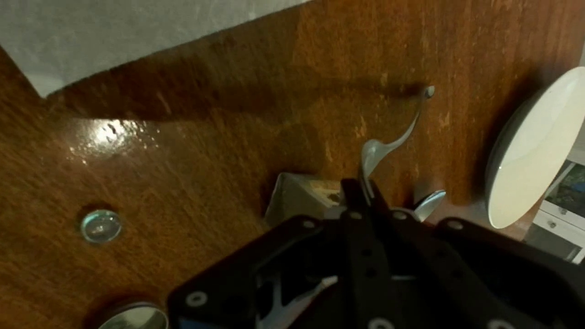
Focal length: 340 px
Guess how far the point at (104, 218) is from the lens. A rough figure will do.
168 mm
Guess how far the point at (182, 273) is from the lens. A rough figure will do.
211 mm
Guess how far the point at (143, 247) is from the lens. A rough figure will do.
188 mm
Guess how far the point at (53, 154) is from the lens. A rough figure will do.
145 mm
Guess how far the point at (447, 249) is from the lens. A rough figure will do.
100 mm
